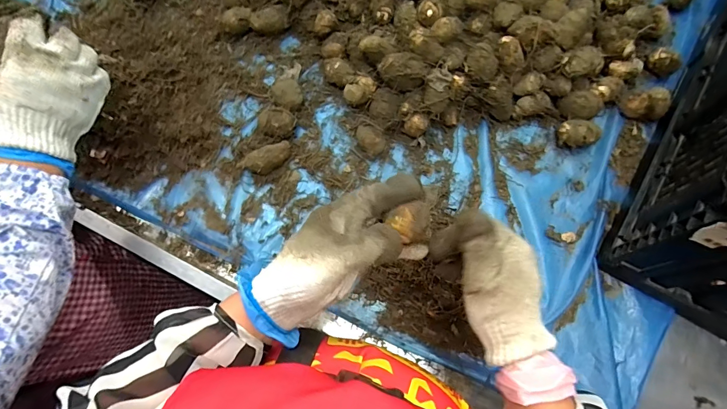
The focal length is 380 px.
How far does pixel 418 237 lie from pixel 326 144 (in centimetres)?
24.5

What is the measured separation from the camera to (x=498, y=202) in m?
0.496

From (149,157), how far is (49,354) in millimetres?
265

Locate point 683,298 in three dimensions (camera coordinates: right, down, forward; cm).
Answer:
(36.7, 10.7, 43.2)

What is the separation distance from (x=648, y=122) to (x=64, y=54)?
0.698m

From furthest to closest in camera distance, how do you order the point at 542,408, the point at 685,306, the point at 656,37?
the point at 656,37 → the point at 685,306 → the point at 542,408

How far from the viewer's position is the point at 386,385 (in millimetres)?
317

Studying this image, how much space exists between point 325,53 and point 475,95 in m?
0.217

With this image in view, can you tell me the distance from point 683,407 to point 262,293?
1.645 ft

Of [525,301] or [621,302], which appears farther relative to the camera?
[621,302]

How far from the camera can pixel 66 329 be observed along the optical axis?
1.531 feet

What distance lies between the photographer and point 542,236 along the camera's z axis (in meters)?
0.482

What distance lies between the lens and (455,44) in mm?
487

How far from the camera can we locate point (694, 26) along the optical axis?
56.5cm

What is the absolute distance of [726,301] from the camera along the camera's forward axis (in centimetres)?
40.1

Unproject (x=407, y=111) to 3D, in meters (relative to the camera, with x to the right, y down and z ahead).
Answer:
(0.057, -0.121, 0.490)

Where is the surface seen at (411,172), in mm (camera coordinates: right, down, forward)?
(64, -43, 508)

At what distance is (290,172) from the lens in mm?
508

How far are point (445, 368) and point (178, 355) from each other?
29.8 centimetres

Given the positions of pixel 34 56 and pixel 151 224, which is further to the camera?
pixel 151 224

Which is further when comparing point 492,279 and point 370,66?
point 370,66

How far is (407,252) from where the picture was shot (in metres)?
0.348

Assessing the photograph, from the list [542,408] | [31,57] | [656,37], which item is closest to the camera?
[542,408]
